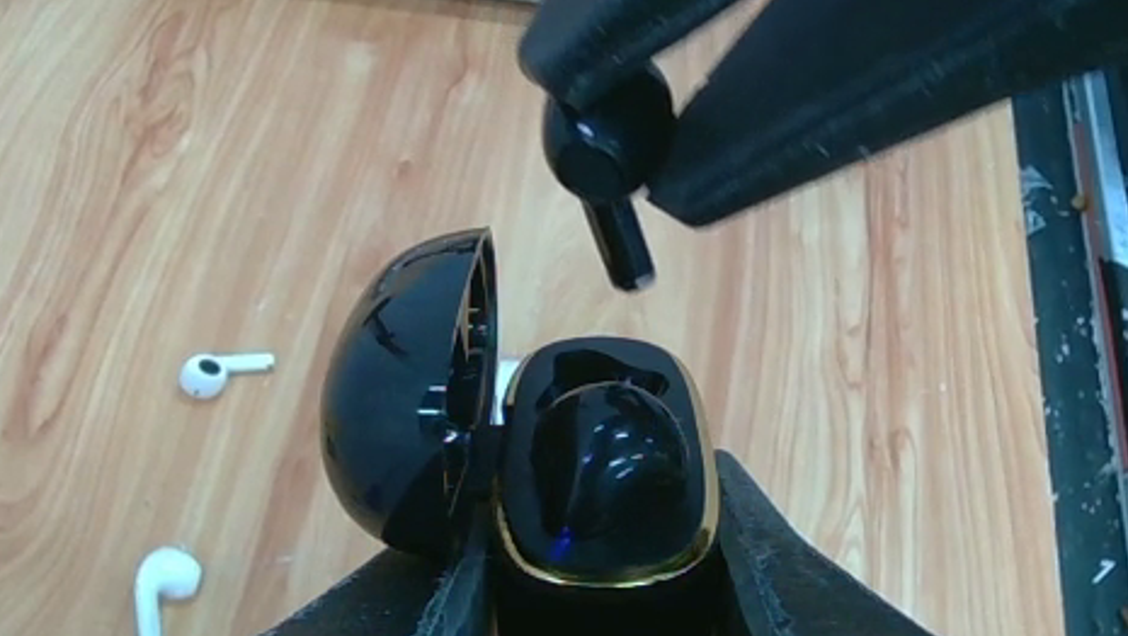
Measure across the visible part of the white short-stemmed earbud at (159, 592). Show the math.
True size: about 2.7 cm
Opposite edges: (136, 629), (185, 551)
Apparent size = sqrt((185 - 136)^2 + (629 - 551)^2) = 92 px
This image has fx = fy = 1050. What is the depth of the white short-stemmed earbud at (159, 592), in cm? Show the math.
Depth = focal length * true size / apparent size = 1050 * 2.7 / 92 = 30.8 cm
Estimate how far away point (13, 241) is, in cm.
39.1
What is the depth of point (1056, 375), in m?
0.432
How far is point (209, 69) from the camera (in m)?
0.444
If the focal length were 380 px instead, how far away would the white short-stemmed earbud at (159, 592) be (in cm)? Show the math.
Depth = focal length * true size / apparent size = 380 * 2.7 / 92 = 11.2 cm
